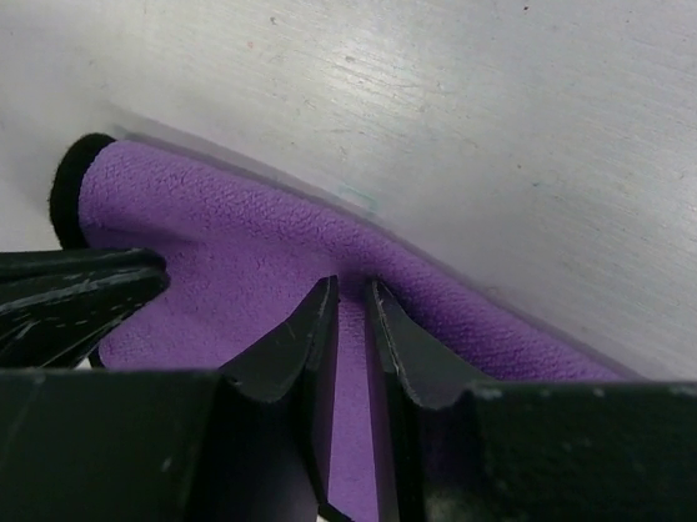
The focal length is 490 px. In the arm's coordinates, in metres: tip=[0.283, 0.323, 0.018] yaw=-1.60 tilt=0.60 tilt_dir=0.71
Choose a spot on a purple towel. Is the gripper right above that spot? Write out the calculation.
Purple towel: pixel (246, 246)
Going straight down, the gripper lands at: (353, 285)
Offset right in the picture ≈ -0.038 m
Offset up in the picture ≈ 0.006 m
Picture right, in the arm's axes = (cos(yaw), sin(yaw)) = (cos(-1.60), sin(-1.60)) = (-0.029, -1.000)
Picture up, in the arm's axes = (-sin(yaw), cos(yaw)) = (1.000, -0.029)
Move = offset right × picture right + offset up × picture up = -0.038 × (-0.029, -1.000) + 0.006 × (1.000, -0.029) = (0.007, 0.038) m
New position = tip + move = (0.283, 0.323) + (0.007, 0.038) = (0.290, 0.361) m
Distance to move = √(0.007² + 0.038²) = 0.039 m
Lined up (within 0.02 m)? 0.039 ≥ 0.02, so no
